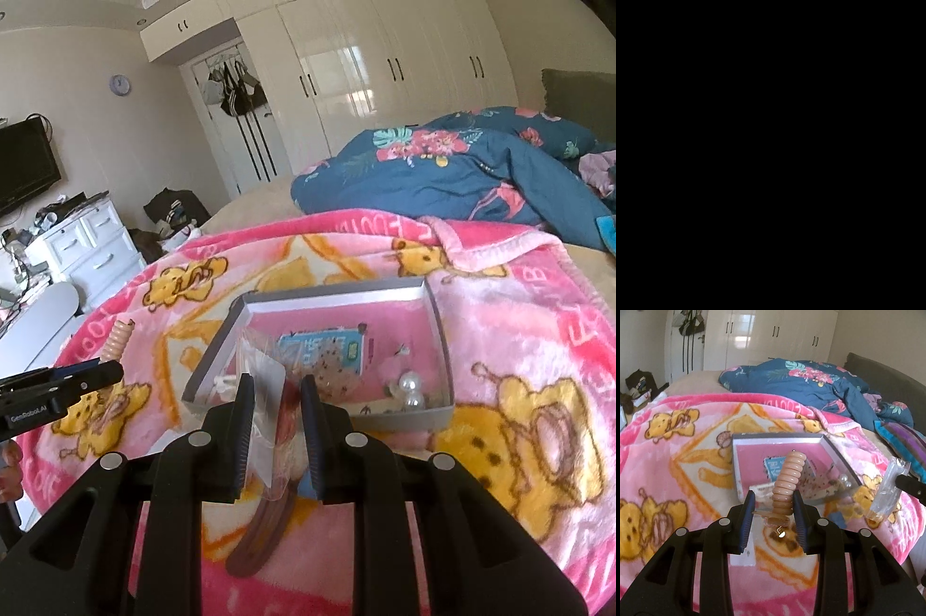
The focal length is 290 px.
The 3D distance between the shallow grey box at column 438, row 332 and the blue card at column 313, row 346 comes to 167 millimeters.
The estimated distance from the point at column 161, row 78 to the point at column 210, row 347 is 3275 millimeters.
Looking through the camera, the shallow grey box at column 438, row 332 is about 329 millimeters away.
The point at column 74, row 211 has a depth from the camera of 1090 millimeters.
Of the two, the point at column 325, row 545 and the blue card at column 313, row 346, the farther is the blue card at column 313, row 346.
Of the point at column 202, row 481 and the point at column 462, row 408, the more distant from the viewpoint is the point at column 462, row 408.
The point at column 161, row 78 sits 2047 millimeters from the camera.
